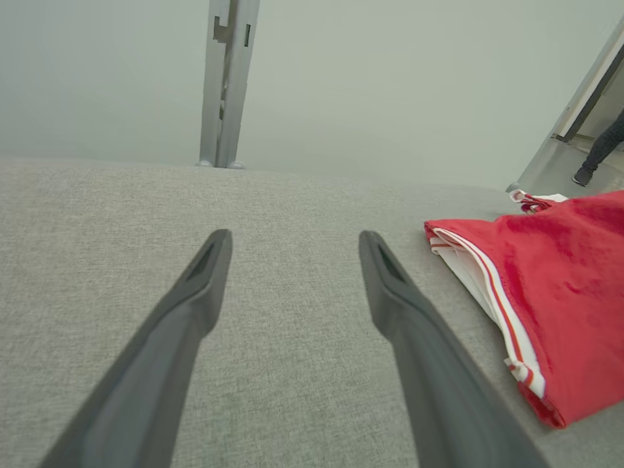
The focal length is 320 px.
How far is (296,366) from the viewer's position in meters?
0.182

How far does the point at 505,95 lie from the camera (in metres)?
0.836

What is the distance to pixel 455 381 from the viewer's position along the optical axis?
0.211 ft

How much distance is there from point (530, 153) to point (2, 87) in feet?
4.268

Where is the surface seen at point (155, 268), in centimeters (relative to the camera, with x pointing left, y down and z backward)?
(10.5, 2.3, -20.6)

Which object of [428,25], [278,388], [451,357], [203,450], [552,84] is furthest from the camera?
[552,84]

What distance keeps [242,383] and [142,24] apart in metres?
0.555

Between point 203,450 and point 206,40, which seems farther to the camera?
point 206,40

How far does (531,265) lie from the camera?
276 millimetres

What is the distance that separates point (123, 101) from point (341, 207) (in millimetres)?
445

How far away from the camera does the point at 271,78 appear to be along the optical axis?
591 mm

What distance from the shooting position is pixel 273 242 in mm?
261

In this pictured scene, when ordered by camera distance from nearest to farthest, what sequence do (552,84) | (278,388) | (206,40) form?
(278,388), (206,40), (552,84)

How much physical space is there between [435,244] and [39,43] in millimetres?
616

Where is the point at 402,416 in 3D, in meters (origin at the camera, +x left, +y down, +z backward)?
(-0.050, 0.100, -0.178)

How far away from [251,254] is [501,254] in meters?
0.214

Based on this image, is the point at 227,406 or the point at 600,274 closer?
the point at 227,406

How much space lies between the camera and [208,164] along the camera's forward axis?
646mm

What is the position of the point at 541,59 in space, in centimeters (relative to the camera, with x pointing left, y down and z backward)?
(-58.0, -44.2, -80.6)

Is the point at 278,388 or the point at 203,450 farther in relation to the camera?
the point at 278,388

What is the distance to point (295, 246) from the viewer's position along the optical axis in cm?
26.4

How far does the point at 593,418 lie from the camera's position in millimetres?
216

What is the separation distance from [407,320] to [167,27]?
591mm
